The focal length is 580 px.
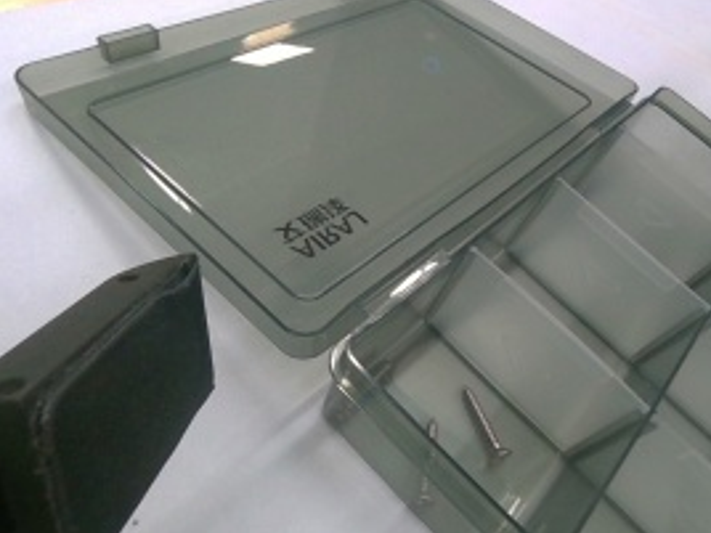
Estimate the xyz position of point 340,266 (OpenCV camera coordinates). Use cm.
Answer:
(-0.4, 0.0, 19.5)

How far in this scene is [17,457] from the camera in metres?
0.060

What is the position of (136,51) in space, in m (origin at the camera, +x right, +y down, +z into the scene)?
(-0.080, -0.079, 0.224)

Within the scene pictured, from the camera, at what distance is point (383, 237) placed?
0.675 ft

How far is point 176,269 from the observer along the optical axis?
0.087m

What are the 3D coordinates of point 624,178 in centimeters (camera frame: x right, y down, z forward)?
(10.6, -3.5, 21.5)

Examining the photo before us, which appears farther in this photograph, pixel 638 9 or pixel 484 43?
pixel 638 9

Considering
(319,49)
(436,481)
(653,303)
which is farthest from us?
(319,49)

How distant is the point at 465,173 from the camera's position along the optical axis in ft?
0.762

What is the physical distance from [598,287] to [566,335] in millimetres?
53

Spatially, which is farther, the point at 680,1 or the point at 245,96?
the point at 680,1

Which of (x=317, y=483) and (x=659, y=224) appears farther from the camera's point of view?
(x=659, y=224)

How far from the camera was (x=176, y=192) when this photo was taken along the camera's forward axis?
0.197m

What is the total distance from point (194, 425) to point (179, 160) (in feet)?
0.303

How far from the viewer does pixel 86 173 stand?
0.633ft

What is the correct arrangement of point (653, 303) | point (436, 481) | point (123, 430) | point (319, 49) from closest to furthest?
point (123, 430), point (436, 481), point (653, 303), point (319, 49)

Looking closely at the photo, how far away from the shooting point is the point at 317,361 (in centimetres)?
17.4

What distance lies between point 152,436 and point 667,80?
34.9 centimetres

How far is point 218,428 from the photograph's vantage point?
15.8cm

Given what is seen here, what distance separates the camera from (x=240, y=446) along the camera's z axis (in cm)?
15.6

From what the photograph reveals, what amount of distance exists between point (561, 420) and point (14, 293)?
15.6 cm

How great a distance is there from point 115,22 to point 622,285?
8.37 inches

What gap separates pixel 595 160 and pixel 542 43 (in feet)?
0.337
